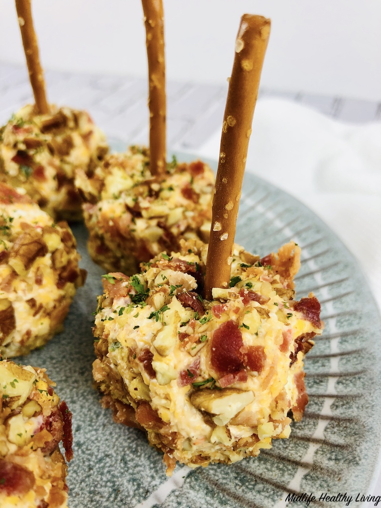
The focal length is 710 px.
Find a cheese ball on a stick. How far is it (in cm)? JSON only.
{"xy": [210, 338], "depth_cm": 13.9}
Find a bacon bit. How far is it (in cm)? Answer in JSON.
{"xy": [67, 430], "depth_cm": 14.6}
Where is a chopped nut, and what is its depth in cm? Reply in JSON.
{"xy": [222, 403], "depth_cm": 13.3}
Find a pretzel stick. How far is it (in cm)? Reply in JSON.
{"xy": [235, 148], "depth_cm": 13.2}
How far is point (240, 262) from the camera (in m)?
0.161
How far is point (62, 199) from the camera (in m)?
0.212
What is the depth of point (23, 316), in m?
0.167
